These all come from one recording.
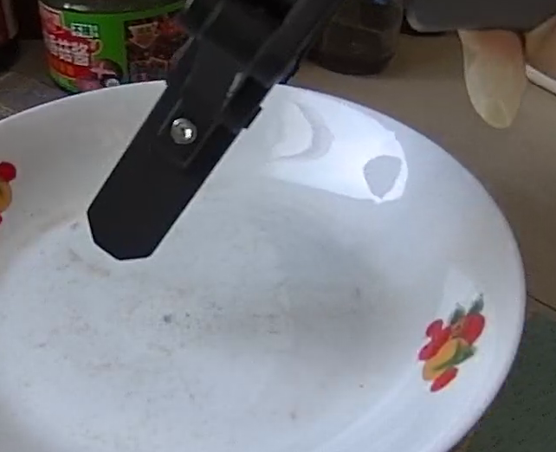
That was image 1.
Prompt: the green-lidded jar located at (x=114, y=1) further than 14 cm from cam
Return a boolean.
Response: True

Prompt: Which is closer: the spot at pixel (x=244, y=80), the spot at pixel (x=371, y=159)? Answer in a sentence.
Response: The spot at pixel (x=244, y=80) is nearer the lens.

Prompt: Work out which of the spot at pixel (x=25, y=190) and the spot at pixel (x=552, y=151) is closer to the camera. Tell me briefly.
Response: The spot at pixel (x=25, y=190).

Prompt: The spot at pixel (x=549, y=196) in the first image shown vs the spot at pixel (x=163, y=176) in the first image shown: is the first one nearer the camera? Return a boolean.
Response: False

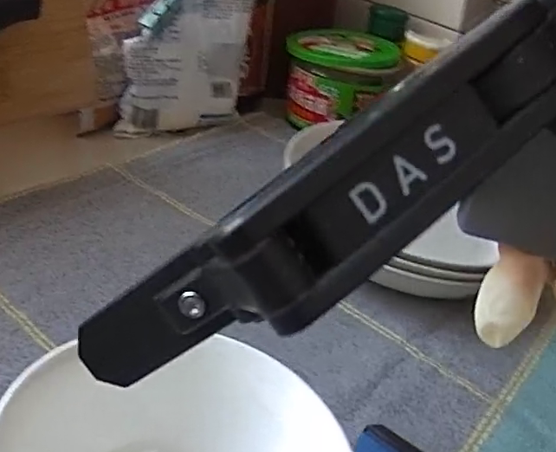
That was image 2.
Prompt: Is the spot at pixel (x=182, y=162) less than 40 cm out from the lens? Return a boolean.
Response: False

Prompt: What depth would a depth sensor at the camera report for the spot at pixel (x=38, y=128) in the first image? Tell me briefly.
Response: Looks like 20.2 cm.

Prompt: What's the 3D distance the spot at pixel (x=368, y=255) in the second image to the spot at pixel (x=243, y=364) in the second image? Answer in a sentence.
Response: The distance is about 11.7 cm.

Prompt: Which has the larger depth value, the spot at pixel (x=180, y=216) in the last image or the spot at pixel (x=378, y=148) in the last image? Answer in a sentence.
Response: The spot at pixel (x=180, y=216) in the last image is deeper.

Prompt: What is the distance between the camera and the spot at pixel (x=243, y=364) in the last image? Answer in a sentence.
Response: I'd say 21.2 cm.

